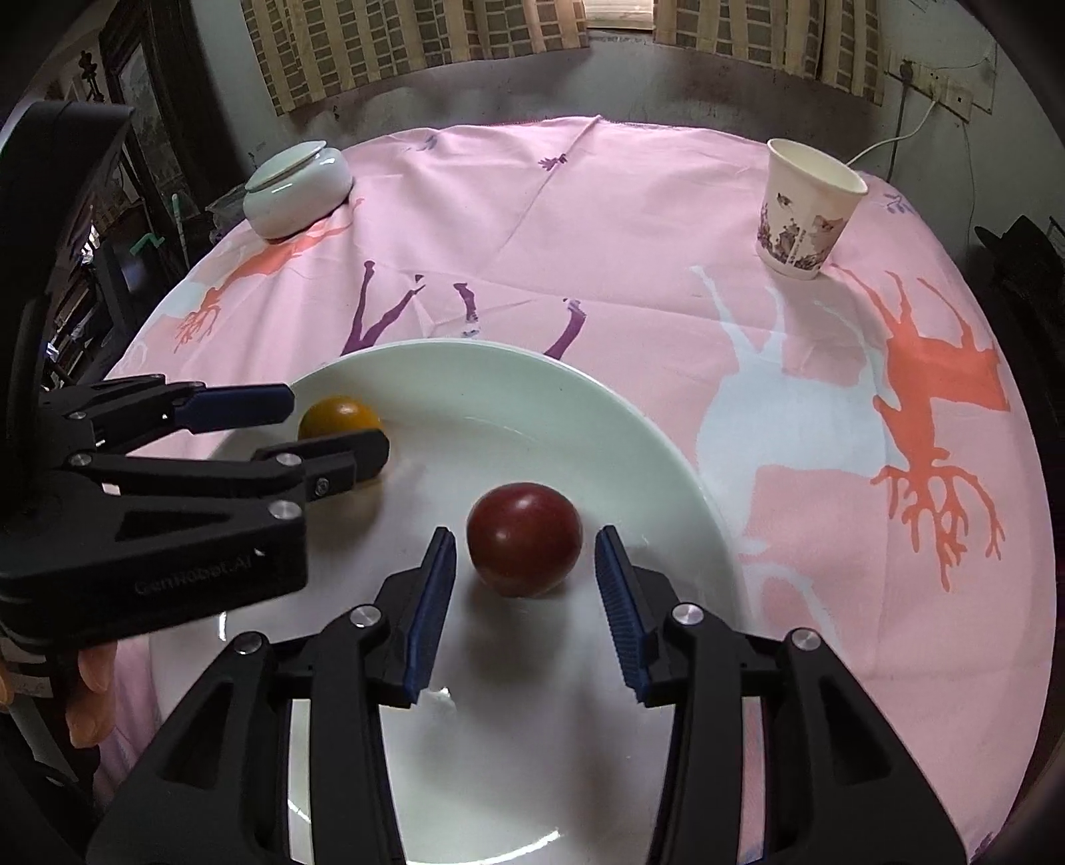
Input: To shift a digital zoom from framing the yellow fruit located at <339, 417> to framing the dark red round fruit located at <522, 539>, which horizontal direction must the view pan in the image, right or left?
Output: right
Input: If a printed copy of the photo were rotated by 180 degrees once, where would the yellow fruit located at <339, 417> be, left or right?
Output: right
